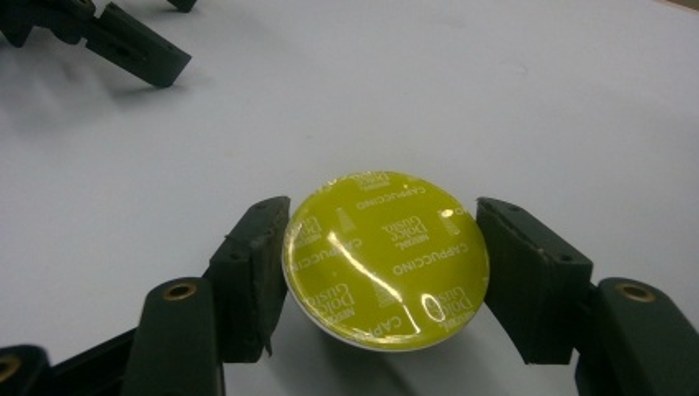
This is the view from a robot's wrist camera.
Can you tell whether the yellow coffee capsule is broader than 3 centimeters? yes
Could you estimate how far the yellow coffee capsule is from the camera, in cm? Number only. 7.6
